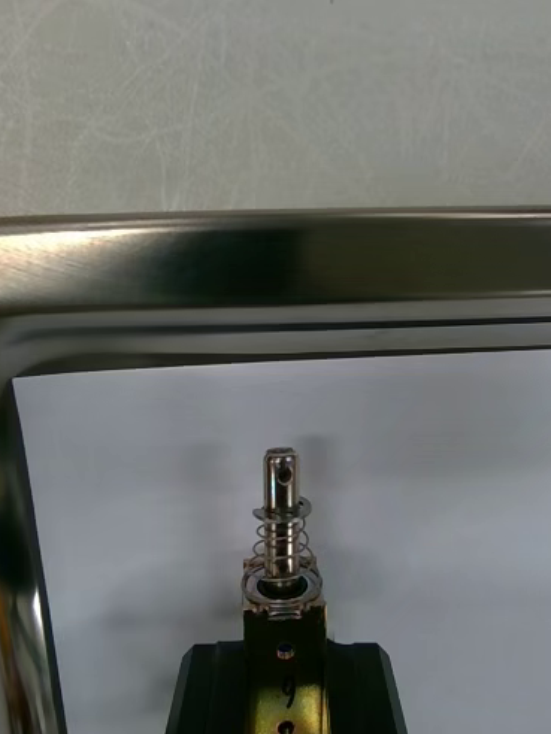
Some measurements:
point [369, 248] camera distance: 2.9 in
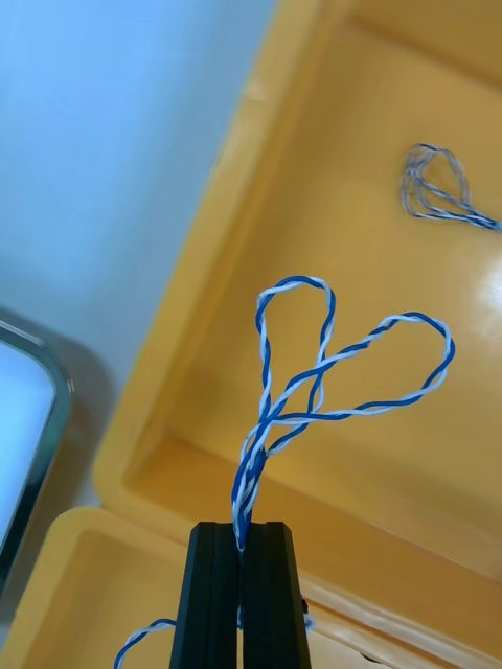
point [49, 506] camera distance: 11.9 in
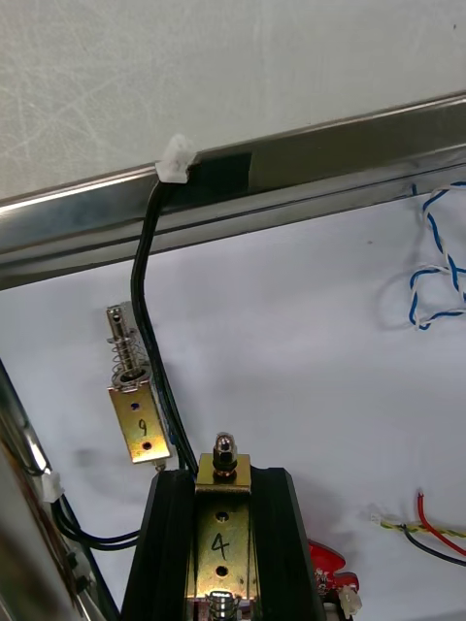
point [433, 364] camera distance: 5.4 in
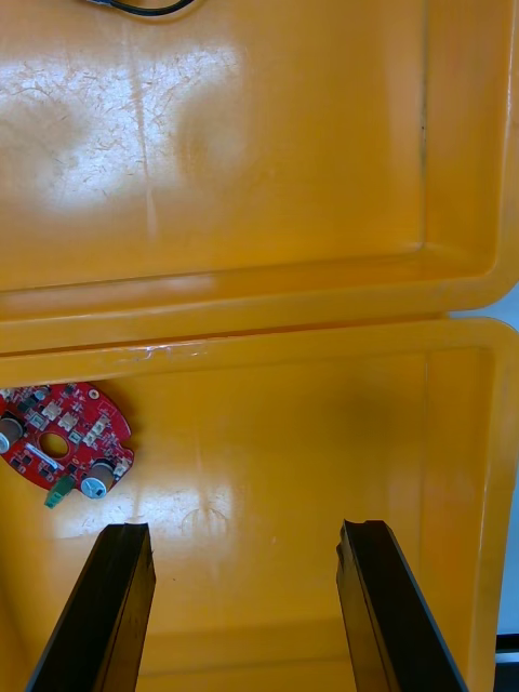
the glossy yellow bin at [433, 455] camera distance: 10.6 in
